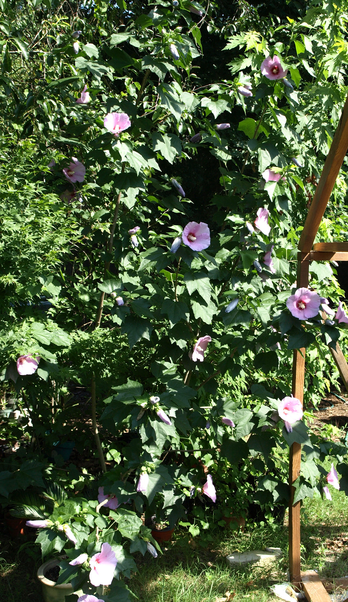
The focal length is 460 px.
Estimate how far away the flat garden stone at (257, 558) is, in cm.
225.6
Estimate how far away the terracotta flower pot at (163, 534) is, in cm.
231.8
